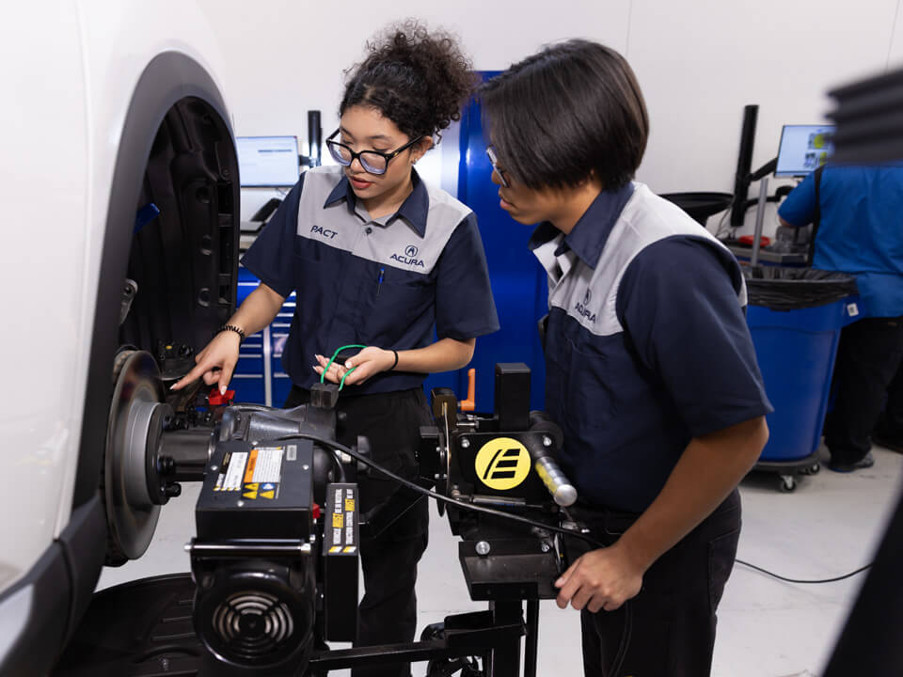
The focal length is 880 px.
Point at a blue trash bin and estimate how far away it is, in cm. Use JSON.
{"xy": [797, 355], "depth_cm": 321.3}
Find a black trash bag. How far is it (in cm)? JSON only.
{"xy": [796, 287], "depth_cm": 316.1}
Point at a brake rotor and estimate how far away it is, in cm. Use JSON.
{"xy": [131, 454], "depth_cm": 126.6}
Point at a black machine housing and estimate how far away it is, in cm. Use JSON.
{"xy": [501, 485], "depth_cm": 127.4}
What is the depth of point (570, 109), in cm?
130.4
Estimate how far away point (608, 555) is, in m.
1.297
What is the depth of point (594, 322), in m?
1.374
